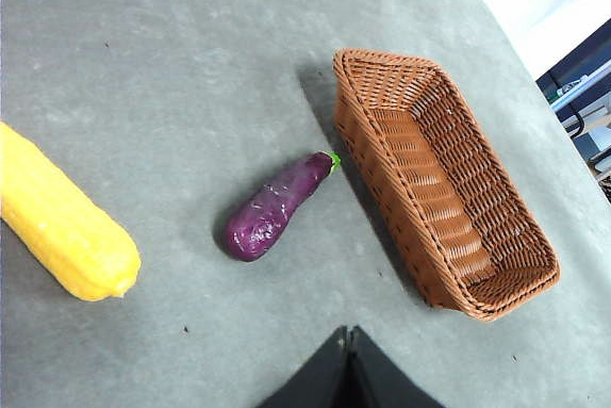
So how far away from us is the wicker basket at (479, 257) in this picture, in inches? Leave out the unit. 21.0
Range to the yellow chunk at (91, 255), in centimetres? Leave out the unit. 26.1
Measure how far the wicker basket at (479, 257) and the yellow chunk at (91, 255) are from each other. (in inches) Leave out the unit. 15.5
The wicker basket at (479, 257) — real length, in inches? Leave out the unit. 11.4
